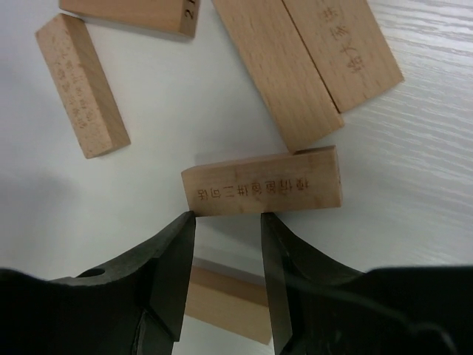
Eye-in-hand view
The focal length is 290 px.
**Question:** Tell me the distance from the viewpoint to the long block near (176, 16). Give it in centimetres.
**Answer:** 12.9 centimeters

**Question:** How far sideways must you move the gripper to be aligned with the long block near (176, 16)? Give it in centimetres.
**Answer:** 2.2 centimeters left

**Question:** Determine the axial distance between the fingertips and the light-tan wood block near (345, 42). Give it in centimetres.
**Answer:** 2.6 centimeters

